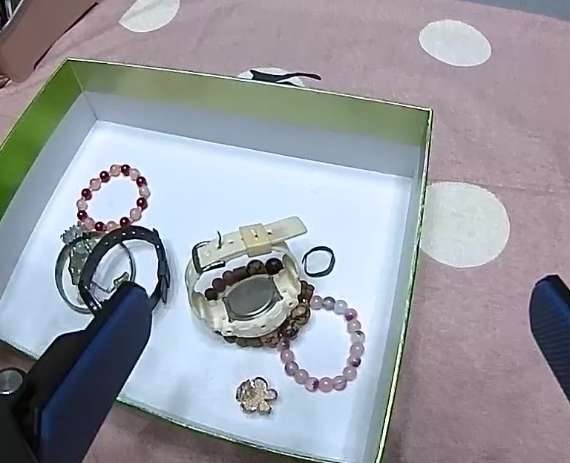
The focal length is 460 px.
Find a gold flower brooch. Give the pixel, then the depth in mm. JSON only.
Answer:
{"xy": [254, 396], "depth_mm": 247}

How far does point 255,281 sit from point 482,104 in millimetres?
244

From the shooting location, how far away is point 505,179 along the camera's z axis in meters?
0.315

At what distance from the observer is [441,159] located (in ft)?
1.074

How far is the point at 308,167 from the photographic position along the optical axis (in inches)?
13.04

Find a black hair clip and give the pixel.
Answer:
[282, 73]

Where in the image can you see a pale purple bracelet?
(326, 345)

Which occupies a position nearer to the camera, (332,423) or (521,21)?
(332,423)

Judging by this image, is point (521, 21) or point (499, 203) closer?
point (499, 203)

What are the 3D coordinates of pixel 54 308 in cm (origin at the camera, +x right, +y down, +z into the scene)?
(-16.3, 5.9, 29.2)

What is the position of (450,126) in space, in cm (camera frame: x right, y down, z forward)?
(13.2, -8.3, 34.3)

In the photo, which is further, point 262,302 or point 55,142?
point 55,142

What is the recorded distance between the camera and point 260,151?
339 mm

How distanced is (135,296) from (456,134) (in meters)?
0.301

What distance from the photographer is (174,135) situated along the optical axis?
0.353 meters

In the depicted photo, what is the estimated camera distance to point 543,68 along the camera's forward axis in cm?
36.8

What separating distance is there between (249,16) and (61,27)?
0.219 m

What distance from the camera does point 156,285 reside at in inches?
10.99

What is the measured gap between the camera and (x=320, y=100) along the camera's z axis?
10.84 inches

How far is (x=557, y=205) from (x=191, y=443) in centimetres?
30.1

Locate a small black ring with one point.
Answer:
(321, 263)
